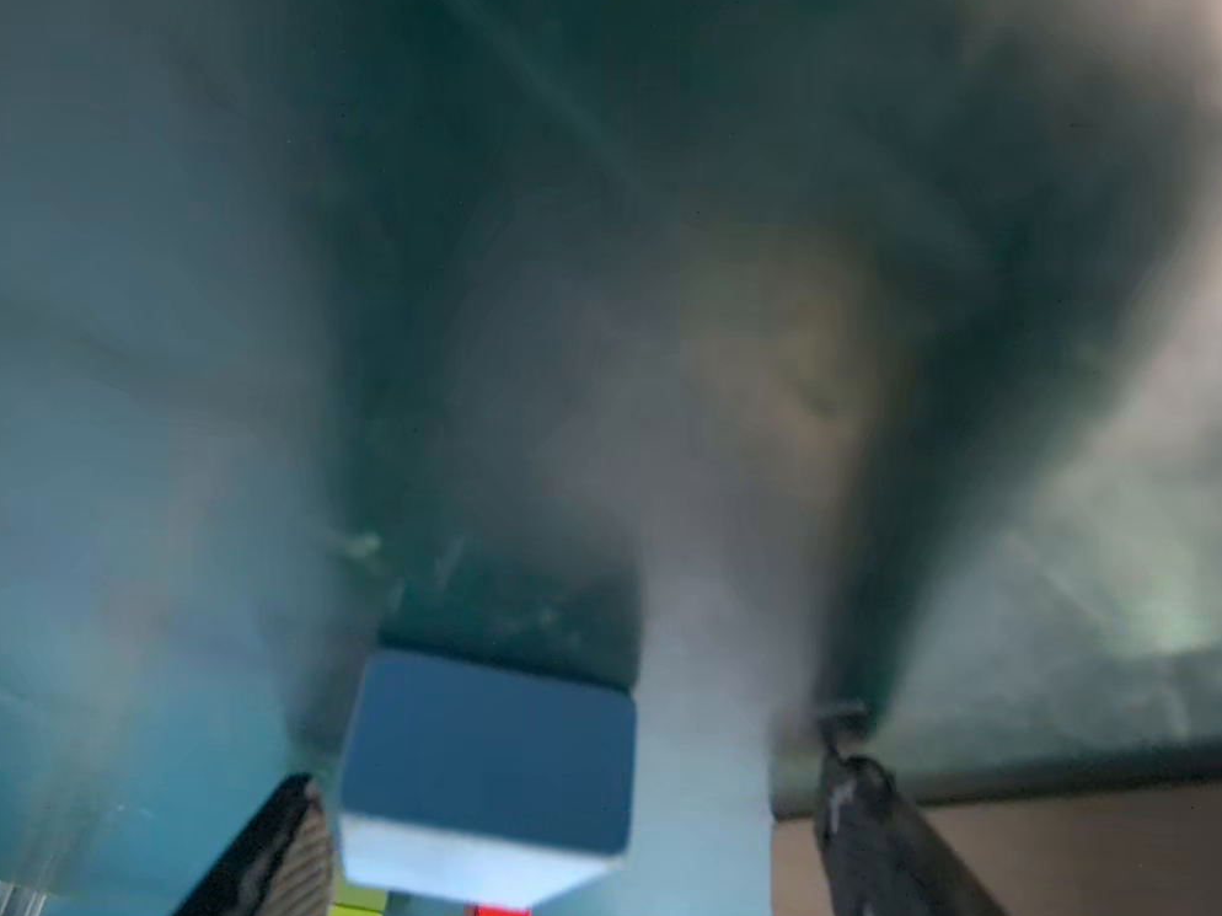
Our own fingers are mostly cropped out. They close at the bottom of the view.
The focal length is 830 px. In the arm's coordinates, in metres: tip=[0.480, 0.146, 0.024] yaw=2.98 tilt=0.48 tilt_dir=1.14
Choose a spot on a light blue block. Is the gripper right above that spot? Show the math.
Light blue block: pixel (484, 767)
Going straight down, the gripper lands at: (609, 736)
Offset right in the picture ≈ -0.012 m
Offset up in the picture ≈ 0.020 m, after correcting for the viewing angle (in raw pixels, the point is below the landing spot)
Picture right, in the arm's axes = (cos(yaw), sin(yaw)) = (cos(2.98), sin(2.98)) = (-0.987, 0.161)
Picture up, in the arm's axes = (-sin(yaw), cos(yaw)) = (-0.161, -0.987)
Move = offset right * picture right + offset up * picture up = -0.012 * (-0.987, 0.161) + 0.020 * (-0.161, -0.987) = (0.009, -0.022) m
Target = tip + move = (0.480, 0.146) + (0.009, -0.022) = (0.489, 0.124) m
Length of the move = sqrt(0.009^2 + (-0.022)^2) = 0.024 m
Lined up (within 0.02 m)? 0.024 >= 0.02, so no
